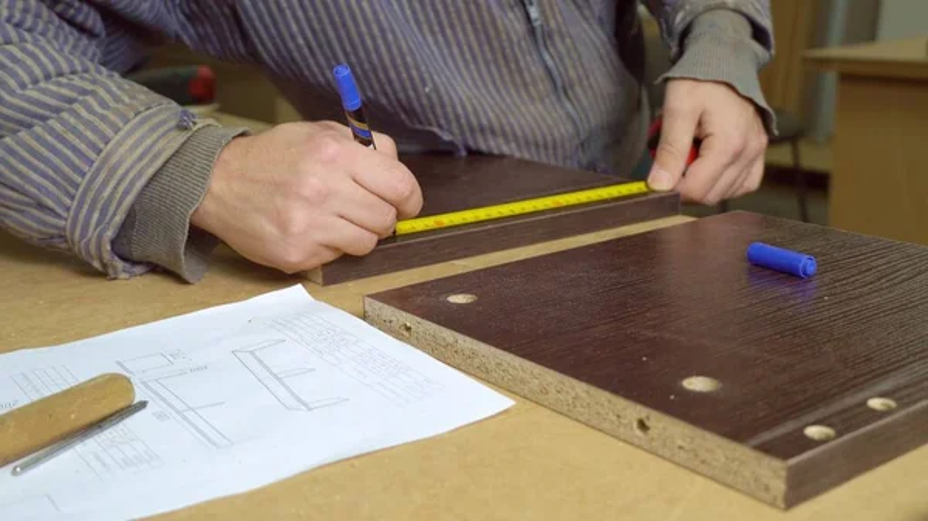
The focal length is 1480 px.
spatial distance the shirt cuff at pixel (175,209) to the yellow tape measure at pixel (518,206): 263 millimetres
the blue pen cap at pixel (781,260) longest visible dimension: 46 millimetres
range to the blue pen cap at pixel (781,260): 951 millimetres
physically larger of the shirt cuff at pixel (175,209), the yellow tape measure at pixel (518,206): The yellow tape measure
the blue pen cap at pixel (781,260) breadth: 14 millimetres
the blue pen at pixel (353,107) measured width: 12 millimetres
direct distance the blue pen at pixel (353,107)–the blue pen cap at pixel (781,260): 317 millimetres
